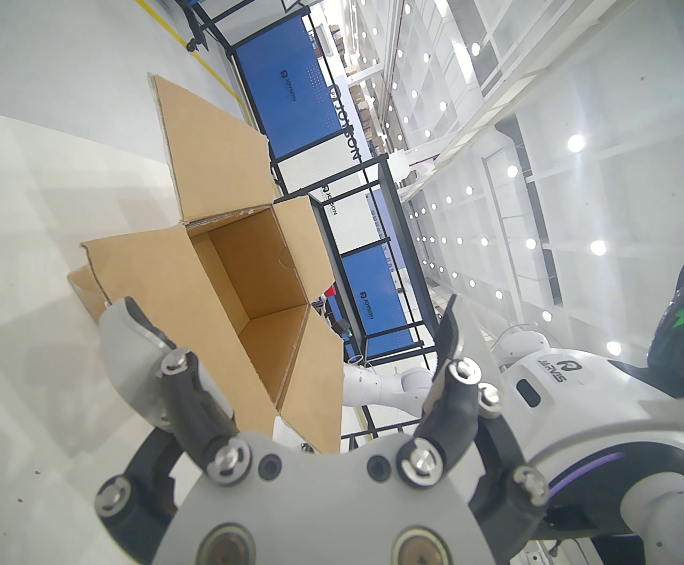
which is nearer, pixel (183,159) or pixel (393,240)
pixel (183,159)
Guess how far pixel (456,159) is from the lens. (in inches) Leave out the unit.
216.7
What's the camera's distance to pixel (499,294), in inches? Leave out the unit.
216.1
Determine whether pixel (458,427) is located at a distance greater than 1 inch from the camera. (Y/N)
Y
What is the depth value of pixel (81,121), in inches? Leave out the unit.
38.3
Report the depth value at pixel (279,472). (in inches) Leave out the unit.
2.2
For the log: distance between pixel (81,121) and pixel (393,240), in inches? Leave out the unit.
119.2
